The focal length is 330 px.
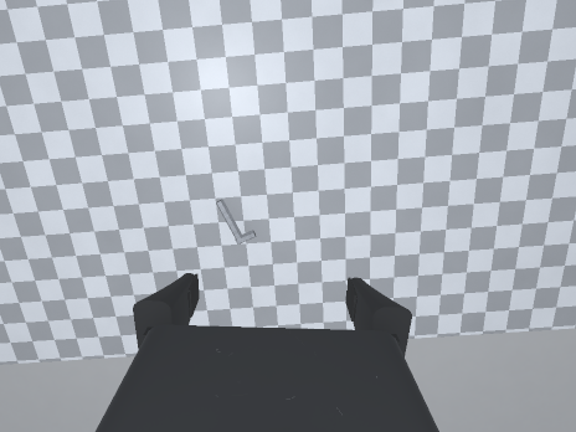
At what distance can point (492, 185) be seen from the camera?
0.250 m

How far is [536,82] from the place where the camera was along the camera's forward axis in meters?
0.226

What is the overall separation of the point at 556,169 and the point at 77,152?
1.147ft

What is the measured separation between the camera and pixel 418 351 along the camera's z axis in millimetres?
1241

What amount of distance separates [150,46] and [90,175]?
103 millimetres

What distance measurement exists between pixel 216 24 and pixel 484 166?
0.214 m

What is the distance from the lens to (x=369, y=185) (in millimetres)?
245

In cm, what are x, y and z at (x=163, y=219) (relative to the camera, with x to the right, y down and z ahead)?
(-9.7, 0.2, 24.6)

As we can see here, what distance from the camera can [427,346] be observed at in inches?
48.61

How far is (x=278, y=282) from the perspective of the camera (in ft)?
0.885

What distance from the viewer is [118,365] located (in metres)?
1.205

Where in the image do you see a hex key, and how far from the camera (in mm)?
(234, 225), 245 mm

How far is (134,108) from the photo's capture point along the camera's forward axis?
217mm

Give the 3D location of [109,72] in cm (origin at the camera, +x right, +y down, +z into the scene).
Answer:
(-12.1, -9.7, 20.9)
